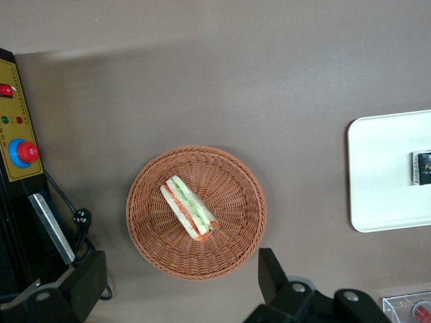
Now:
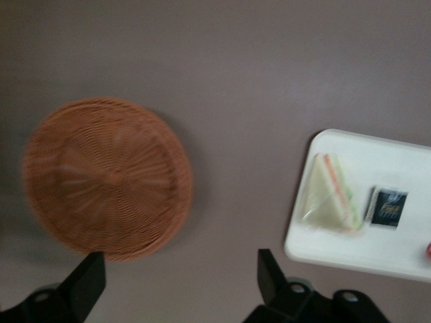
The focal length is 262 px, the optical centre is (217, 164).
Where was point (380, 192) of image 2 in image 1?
[419, 156]
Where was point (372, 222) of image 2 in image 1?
[420, 184]
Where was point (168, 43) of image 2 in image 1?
[211, 90]
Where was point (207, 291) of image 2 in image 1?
hidden
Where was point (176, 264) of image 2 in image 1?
hidden
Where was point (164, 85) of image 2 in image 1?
[217, 123]
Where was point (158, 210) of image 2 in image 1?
[239, 225]
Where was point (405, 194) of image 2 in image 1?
out of view
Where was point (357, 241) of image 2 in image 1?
[412, 203]
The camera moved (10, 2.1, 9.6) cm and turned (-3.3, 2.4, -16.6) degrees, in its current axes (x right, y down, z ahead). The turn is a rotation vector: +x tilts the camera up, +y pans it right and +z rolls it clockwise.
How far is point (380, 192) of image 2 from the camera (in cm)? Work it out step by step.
Same point in image 1: (419, 156)
Lens distortion: small
With the camera's turn undone = (419, 156) rotated by (3.3, -2.4, 16.6) degrees = (398, 196)
Disparity in x = 398 − 380 = 18 px
Pixels from centre = 398 − 217 = 181 px
Depth = (focal length × move right − pixels from centre × move ahead) ÷ disparity = (262 × 10 − 181 × 9.6) ÷ 18 = (2620 − 1737.6) ÷ 18 = 882.4 ÷ 18 = 49.0 cm
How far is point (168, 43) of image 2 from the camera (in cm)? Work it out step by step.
Same point in image 1: (211, 90)
Lens distortion: small
With the camera's turn undone = (211, 90) rotated by (3.3, -2.4, 16.6) degrees = (224, 73)
Disparity in x = 224 − 168 = 56 px
Pixels from centre = 224 − 217 = 7 px
Depth = (focal length × move right − pixels from centre × move ahead) ÷ disparity = (262 × 10 − 7 × 9.6) ÷ 56 = (2620 − 67.2) ÷ 56 = 2552.8 ÷ 56 = 45.6 cm
